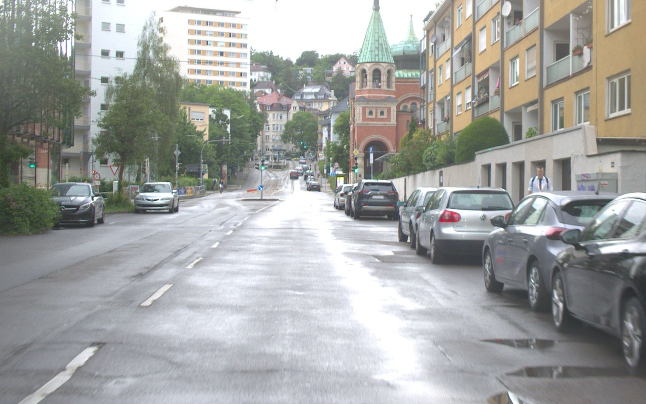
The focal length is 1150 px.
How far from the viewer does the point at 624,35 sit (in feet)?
124

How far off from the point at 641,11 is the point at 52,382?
3137 centimetres

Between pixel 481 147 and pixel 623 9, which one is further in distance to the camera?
pixel 481 147

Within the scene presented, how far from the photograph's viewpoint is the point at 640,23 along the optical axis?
118ft

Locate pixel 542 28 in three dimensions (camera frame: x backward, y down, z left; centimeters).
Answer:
(-5152, -751, -991)

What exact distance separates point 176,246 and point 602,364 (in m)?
14.5

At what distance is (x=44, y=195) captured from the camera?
31983mm

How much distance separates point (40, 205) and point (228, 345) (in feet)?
74.3

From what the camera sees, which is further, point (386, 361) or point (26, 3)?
point (26, 3)

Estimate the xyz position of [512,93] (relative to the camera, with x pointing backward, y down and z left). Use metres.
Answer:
(-58.08, -5.23, -9.68)

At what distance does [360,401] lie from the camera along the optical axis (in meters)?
7.88

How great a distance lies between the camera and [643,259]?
8.93 meters

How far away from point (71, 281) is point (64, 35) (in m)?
18.0

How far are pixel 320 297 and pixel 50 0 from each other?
20391 mm

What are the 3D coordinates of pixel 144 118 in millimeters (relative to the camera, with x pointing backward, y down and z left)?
(-54184, -3691, 8295)

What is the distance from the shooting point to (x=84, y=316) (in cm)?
1205

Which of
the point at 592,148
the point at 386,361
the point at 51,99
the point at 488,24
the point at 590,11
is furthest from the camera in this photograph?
the point at 488,24

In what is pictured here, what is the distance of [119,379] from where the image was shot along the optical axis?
8.67 meters

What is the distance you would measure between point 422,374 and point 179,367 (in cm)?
195

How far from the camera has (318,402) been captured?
7774mm

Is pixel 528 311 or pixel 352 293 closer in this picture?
pixel 528 311

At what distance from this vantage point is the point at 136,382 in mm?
8536

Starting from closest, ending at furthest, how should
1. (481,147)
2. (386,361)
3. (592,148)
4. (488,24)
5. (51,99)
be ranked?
(386,361) → (592,148) → (51,99) → (481,147) → (488,24)
